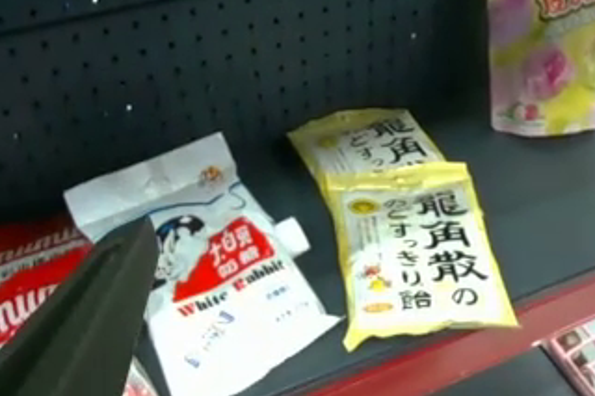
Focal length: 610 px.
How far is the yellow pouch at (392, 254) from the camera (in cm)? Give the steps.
Physical size ≈ 12.2 cm
Opposite edges: (340, 262), (487, 241)
Size in pixels = √((487 - 340)² + (262 - 241)²) = 148 px
Depth = focal length × physical size / size in pixels = 610 × 12.2 / 148 = 50.3 cm
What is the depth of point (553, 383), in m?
0.878
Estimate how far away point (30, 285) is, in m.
0.443
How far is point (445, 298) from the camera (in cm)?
46.4
